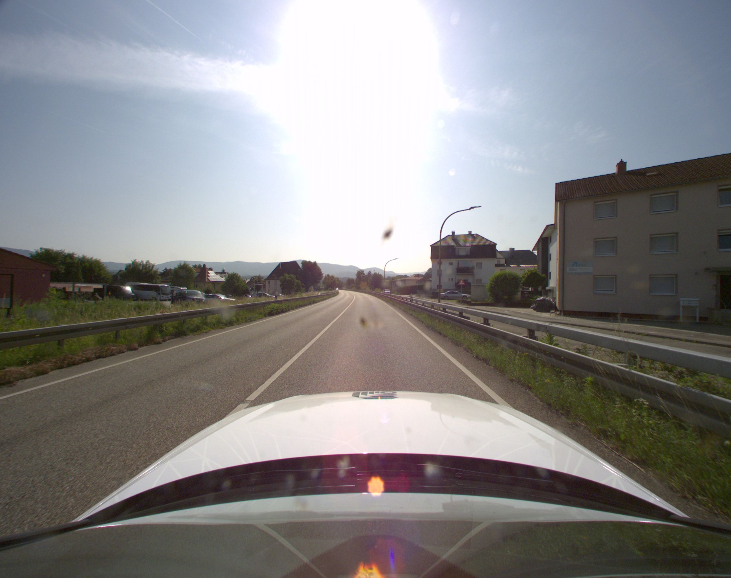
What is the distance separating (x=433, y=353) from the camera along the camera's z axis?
6424mm

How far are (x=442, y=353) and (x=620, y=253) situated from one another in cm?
2020

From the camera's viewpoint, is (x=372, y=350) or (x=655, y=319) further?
(x=655, y=319)

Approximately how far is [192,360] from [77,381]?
1.77 meters

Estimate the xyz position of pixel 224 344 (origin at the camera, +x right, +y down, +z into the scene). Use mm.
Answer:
(-4355, 1665, 8140)

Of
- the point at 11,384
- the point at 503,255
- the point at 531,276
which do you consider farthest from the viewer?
the point at 503,255

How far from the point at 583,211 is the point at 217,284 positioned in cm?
8002

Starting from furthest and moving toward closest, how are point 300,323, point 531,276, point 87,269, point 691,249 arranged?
point 87,269
point 531,276
point 691,249
point 300,323

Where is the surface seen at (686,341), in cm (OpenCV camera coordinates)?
(1235, 208, 1068)

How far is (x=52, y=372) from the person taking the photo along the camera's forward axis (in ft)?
17.9

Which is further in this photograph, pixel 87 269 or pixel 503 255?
pixel 503 255

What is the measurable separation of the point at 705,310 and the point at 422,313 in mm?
17807

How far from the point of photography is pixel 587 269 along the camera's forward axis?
779 inches

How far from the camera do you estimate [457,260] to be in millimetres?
54723

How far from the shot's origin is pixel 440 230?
16097 millimetres

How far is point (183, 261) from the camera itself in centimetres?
6084

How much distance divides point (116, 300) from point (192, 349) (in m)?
20.3

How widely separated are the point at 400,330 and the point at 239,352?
5.47 meters

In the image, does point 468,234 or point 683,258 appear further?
point 468,234

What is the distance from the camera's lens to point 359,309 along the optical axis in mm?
20501

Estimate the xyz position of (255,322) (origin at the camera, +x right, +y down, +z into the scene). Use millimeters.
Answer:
(-5753, 1729, 13645)

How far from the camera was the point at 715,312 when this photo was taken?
1583cm

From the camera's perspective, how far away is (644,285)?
18126 millimetres
